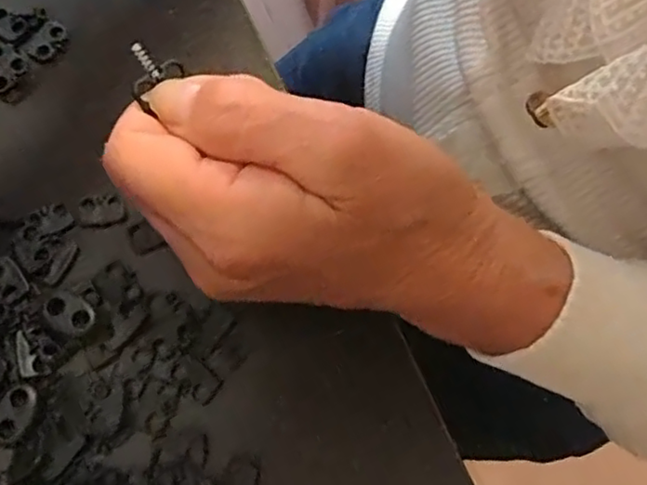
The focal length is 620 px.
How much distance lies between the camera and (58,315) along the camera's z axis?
0.208 m

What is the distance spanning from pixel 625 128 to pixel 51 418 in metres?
0.204

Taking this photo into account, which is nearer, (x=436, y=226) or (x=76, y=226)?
(x=436, y=226)

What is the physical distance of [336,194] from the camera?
159 mm

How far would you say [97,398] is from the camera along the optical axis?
0.692 feet

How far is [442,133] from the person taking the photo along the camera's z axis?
32.3 cm

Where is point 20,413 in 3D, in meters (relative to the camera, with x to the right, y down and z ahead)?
(-0.102, 0.058, 0.206)

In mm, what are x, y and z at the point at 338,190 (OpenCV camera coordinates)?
(4, -13, 159)

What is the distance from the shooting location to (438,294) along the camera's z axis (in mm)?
188

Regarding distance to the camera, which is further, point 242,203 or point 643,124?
point 643,124

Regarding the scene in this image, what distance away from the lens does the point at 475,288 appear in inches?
7.31

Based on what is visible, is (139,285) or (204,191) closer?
(204,191)

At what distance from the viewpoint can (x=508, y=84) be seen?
0.285 m

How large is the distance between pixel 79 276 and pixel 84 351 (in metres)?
0.028

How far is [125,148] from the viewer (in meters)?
0.161

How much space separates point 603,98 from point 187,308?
152mm

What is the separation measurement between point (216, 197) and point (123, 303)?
0.280 ft

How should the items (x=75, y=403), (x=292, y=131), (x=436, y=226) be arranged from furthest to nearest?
(x=75, y=403) > (x=436, y=226) > (x=292, y=131)

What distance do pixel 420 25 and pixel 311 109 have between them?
221 mm

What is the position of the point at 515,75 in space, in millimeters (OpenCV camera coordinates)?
(87, -76, 286)

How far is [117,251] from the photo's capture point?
0.747 feet

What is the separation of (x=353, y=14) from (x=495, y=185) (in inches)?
8.85

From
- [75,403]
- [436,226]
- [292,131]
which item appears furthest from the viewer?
[75,403]
